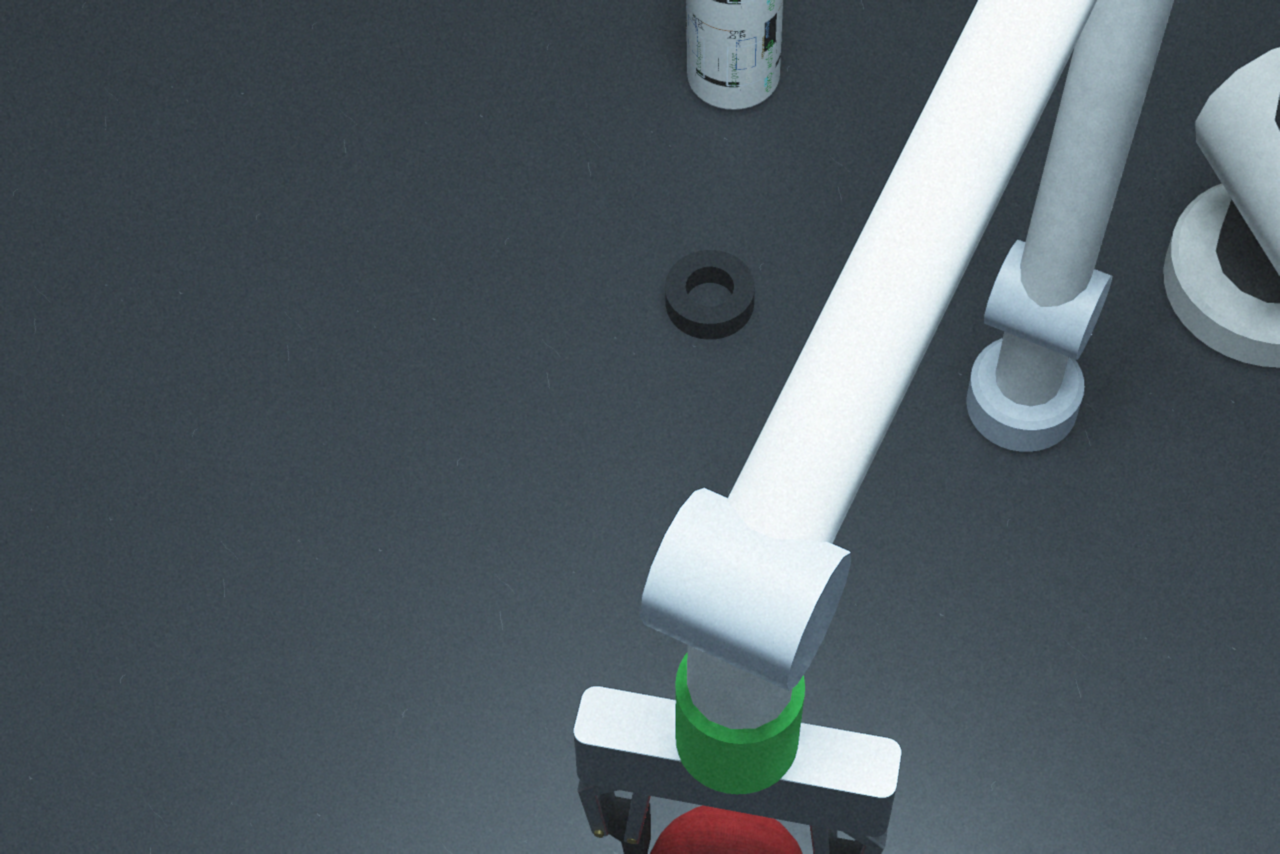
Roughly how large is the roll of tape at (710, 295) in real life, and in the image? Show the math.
Physical size ≈ 5.9 cm
Endpoints: (665, 295), (754, 295)
Size in the image = 754 - 665 = 89 px
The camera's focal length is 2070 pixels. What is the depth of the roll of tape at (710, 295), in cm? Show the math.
Depth = focal length * physical size / size in the image = 2070 * 5.9 / 89 = 137.2 cm
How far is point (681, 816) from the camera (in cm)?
95.0
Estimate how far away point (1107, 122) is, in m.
1.073
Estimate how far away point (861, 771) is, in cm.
83.6
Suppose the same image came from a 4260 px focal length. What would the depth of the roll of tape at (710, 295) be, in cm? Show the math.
Depth = focal length * physical size / size in the image = 4260 * 5.9 / 89 = 282.4 cm
